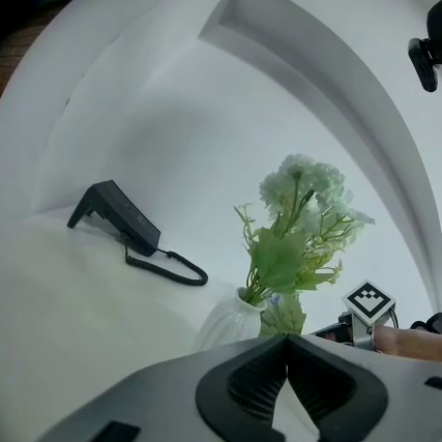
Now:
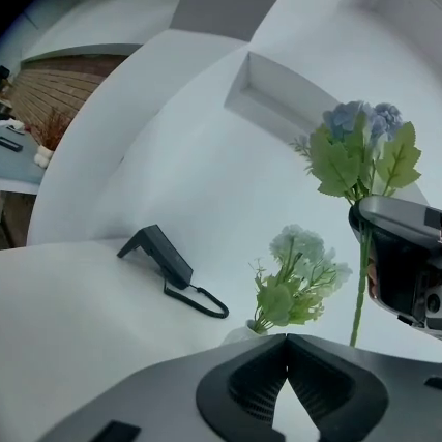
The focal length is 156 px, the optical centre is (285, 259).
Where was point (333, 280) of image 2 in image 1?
[348, 231]
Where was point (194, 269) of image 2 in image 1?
[161, 230]
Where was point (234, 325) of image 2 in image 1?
[219, 294]
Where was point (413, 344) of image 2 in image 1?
hidden
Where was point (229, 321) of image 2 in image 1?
[210, 288]
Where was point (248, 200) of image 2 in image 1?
[224, 142]
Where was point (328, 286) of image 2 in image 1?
[341, 240]
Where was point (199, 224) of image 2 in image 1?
[163, 174]
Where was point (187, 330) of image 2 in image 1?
[161, 306]
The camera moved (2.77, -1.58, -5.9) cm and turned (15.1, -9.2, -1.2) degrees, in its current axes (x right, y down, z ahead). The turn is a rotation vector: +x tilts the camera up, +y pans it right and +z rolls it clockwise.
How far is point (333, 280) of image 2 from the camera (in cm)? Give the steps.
Match in image 1: (348, 231)
Lens distortion: small
With the camera's turn undone = (348, 231) rotated by (-15.1, 9.2, 1.2) degrees = (379, 274)
Parallax in x = 379 − 333 = 46 px
Pixels from centre = 379 − 285 = 94 px
Depth = (focal length × move right − pixels from centre × move ahead) ÷ parallax = (156 × 2.77 − 94 × (-5.9)) ÷ 46 = (432.12 − (-554.6)) ÷ 46 = 986.72 ÷ 46 = 21.5 cm
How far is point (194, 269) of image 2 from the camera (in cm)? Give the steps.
Match in image 1: (161, 230)
Lens distortion: too large to triangulate
Depth ≈ 47.4 cm
